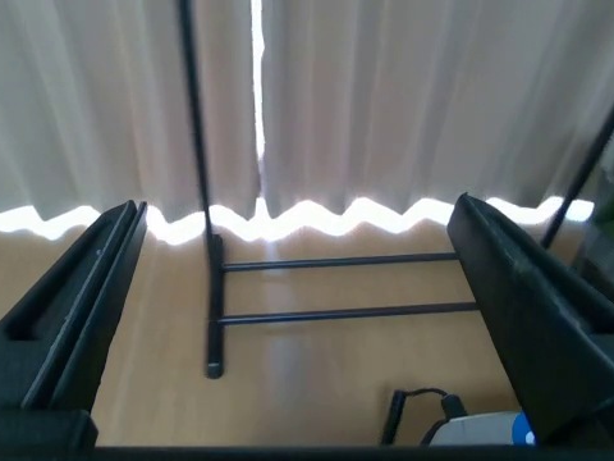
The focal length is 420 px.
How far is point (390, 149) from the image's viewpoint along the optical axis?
3.538ft

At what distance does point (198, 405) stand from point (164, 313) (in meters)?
0.239

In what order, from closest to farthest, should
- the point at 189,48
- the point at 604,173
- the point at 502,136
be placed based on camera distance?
the point at 189,48 → the point at 604,173 → the point at 502,136

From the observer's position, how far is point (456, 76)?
3.206 ft

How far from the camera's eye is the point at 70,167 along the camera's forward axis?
41.48 inches

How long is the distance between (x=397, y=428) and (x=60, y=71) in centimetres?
100.7

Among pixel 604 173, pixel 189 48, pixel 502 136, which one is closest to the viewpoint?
pixel 189 48

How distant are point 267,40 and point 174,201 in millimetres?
488

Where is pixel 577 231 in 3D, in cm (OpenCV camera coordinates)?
(66.3, 0.1, 109.4)

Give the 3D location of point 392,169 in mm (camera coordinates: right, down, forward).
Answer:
(218, -160, 1118)

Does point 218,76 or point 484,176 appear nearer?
point 218,76

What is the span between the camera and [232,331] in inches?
35.56

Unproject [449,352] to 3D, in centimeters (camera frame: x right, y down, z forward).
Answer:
(29.1, 25.1, 89.2)

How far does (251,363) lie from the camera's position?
84.6cm

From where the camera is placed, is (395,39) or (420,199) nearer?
(395,39)

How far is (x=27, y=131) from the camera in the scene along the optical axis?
0.962 metres

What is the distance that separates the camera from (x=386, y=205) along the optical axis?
1.193 meters

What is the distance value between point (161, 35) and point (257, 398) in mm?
756

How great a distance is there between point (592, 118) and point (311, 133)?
26.76 inches

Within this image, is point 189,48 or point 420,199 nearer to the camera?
point 189,48

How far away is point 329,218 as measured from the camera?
118.5cm

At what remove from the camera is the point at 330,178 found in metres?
1.116

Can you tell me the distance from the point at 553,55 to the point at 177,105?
84.1 cm
